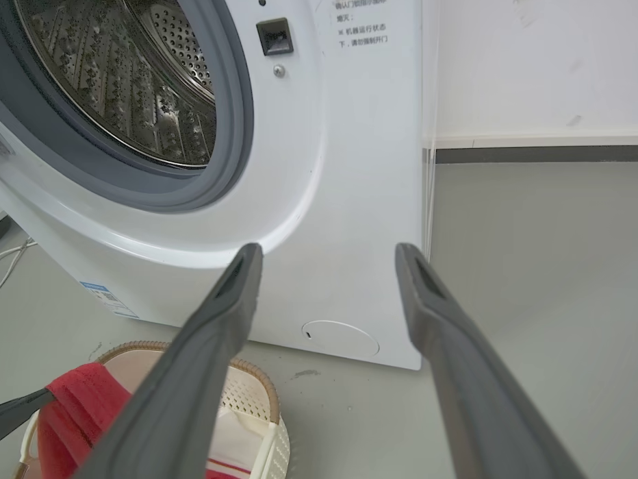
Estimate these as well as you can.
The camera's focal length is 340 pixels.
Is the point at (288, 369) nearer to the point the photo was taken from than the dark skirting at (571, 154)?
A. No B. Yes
B
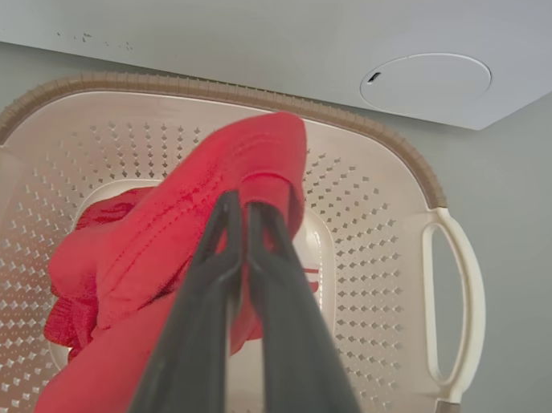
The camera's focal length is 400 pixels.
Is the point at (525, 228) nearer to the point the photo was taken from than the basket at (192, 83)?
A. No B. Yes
A
